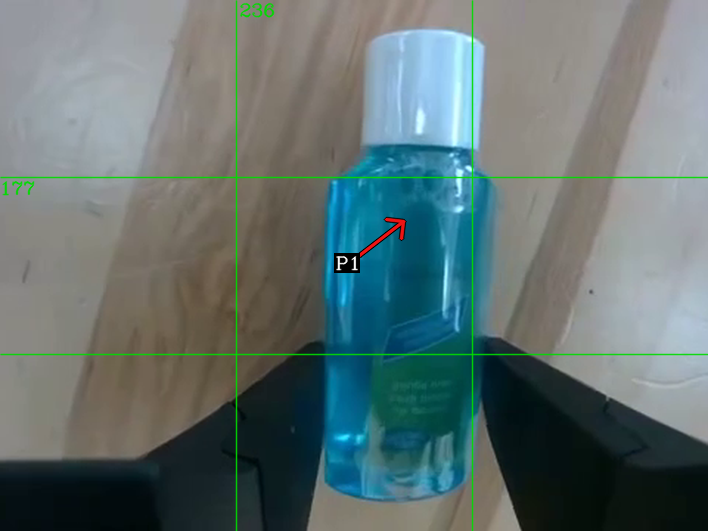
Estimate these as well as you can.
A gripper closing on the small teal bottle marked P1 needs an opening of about 1.1in.
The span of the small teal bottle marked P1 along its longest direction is 3.1in.
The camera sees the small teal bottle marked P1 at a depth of 3.1in.
